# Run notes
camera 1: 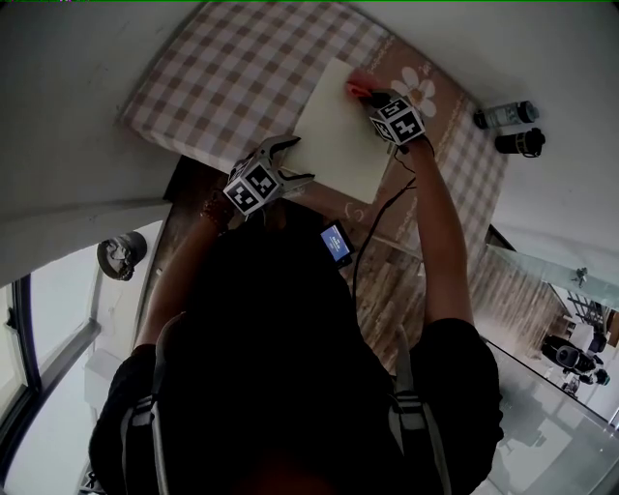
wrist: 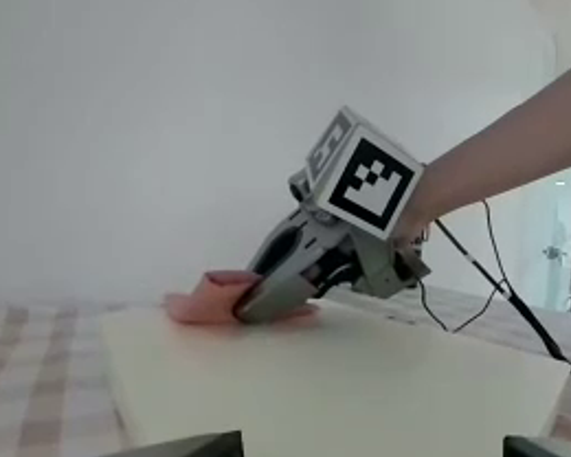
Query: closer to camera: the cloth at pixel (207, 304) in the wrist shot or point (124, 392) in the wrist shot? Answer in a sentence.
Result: That's point (124, 392) in the wrist shot.
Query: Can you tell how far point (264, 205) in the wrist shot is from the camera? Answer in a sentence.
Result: Its depth is about 28.2 inches.
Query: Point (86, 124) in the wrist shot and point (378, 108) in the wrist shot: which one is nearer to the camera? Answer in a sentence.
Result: It looks like point (86, 124) in the wrist shot is nearer.
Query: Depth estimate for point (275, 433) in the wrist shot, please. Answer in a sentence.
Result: It's 5.1 inches away.
